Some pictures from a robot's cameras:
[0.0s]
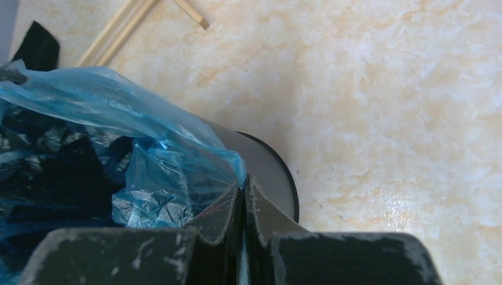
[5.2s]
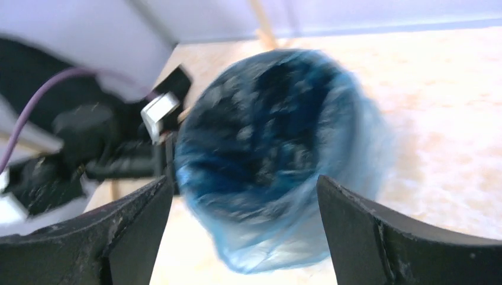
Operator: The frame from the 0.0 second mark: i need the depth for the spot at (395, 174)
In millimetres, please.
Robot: 326 mm.
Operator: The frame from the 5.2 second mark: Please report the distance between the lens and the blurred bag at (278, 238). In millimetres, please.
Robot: 240 mm.
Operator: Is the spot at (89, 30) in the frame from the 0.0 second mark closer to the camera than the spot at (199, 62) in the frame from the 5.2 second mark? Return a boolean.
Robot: True
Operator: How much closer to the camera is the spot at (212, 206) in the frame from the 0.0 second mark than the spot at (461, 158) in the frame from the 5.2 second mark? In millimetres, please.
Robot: 320 mm.
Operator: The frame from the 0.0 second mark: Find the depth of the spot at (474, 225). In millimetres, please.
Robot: 293 mm.
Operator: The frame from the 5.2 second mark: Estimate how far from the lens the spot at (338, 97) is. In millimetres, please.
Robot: 258 mm.
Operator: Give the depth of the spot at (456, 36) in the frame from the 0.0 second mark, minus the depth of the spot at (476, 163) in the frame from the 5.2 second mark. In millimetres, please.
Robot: -81 mm.
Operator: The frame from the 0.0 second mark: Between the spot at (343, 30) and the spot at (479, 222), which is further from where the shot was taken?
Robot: The spot at (343, 30).
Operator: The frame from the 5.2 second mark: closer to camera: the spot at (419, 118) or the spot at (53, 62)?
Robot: The spot at (419, 118).
